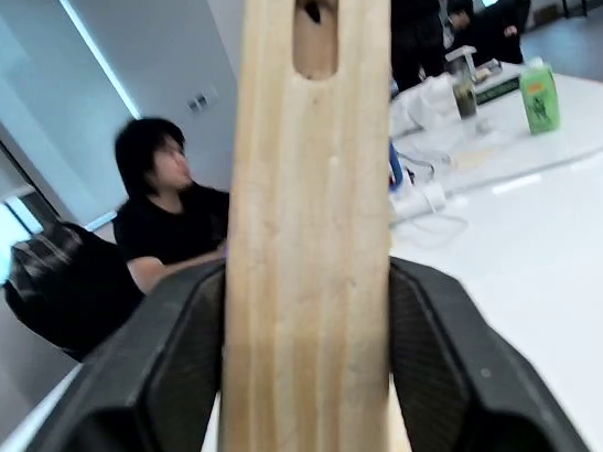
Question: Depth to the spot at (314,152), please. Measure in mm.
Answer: Approximately 84 mm

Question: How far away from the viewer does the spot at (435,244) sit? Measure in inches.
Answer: Approximately 21.4 in

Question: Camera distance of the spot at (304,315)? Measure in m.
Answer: Approximately 0.077 m

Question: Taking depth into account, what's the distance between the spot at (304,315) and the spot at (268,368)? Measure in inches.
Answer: Approximately 0.6 in

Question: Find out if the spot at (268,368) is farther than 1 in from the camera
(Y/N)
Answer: Y

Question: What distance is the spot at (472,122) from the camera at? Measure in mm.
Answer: Approximately 1044 mm

